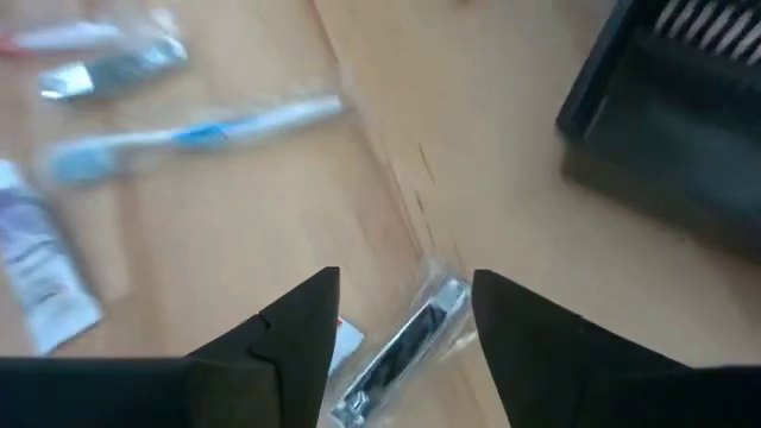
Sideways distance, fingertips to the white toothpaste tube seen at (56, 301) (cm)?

16.7 cm to the left

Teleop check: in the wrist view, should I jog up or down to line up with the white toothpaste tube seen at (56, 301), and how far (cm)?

4.9 cm down

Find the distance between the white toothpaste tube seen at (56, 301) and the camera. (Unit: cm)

Roughly 18.7 cm

